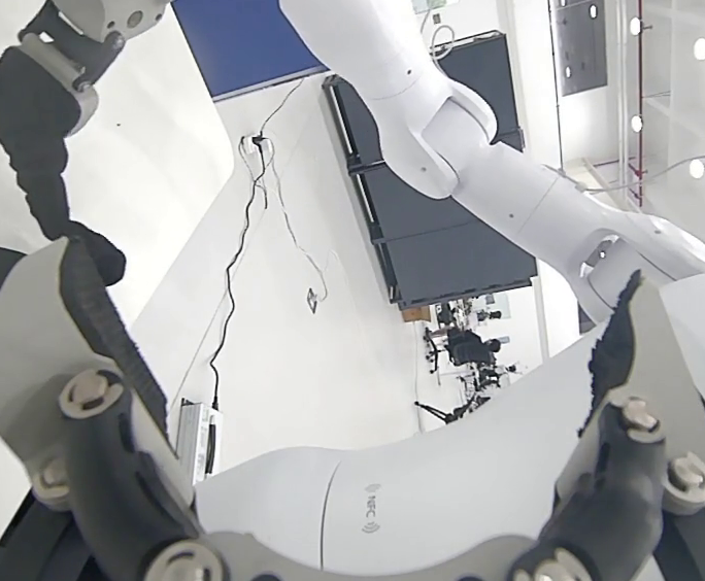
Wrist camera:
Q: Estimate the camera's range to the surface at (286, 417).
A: about 2.13 meters
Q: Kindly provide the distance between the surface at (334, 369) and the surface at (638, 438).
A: about 2.78 meters
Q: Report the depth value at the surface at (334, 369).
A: about 2.83 meters
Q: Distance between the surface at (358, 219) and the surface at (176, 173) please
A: about 3.47 meters
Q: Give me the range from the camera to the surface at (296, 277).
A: about 2.55 meters
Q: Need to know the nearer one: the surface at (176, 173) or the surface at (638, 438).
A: the surface at (638, 438)
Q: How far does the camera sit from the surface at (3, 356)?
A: about 0.08 meters
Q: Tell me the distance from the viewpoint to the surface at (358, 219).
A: about 4.01 meters
